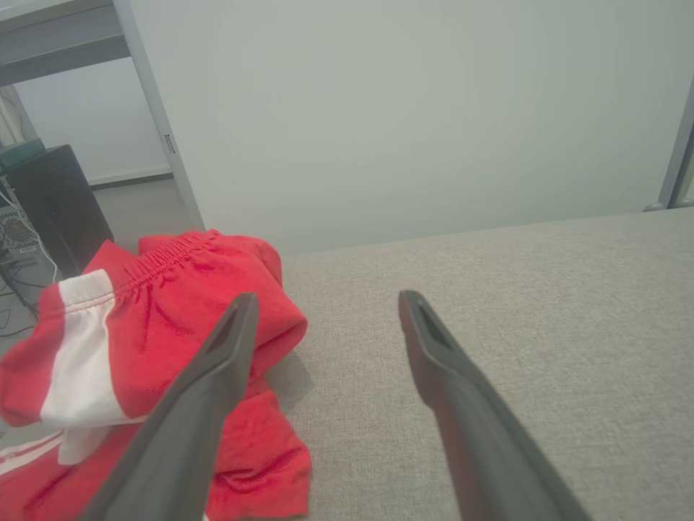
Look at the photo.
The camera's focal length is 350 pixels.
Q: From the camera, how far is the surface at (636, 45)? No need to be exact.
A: The surface at (636, 45) sits about 60 centimetres away.
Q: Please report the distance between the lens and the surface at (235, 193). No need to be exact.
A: Around 73 centimetres.
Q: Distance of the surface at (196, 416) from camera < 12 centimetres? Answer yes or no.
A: yes
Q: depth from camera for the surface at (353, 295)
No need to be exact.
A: Its depth is about 35 centimetres.
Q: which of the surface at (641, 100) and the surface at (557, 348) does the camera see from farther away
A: It would be the surface at (641, 100).
